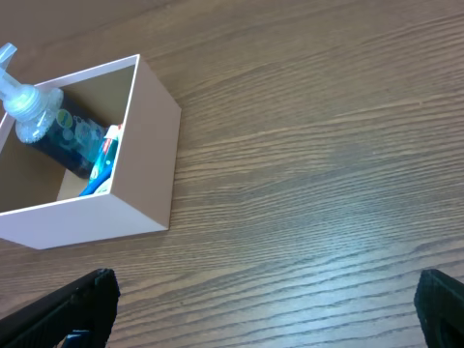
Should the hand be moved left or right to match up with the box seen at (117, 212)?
left
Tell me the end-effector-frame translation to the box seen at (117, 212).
Left 14.5 cm; down 9.3 cm; forward 19.3 cm.
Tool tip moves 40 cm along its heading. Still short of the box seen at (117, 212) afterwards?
No.
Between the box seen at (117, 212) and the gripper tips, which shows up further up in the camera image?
The box seen at (117, 212).
